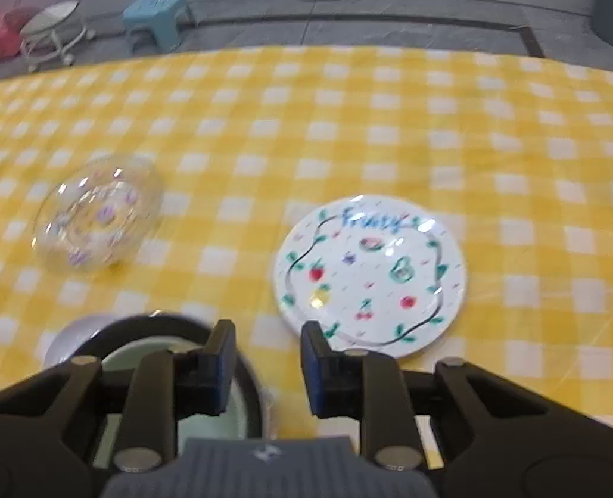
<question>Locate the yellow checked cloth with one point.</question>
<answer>(394, 110)</answer>
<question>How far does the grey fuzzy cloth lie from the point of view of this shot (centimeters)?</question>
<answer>no grey fuzzy cloth in this image</answer>
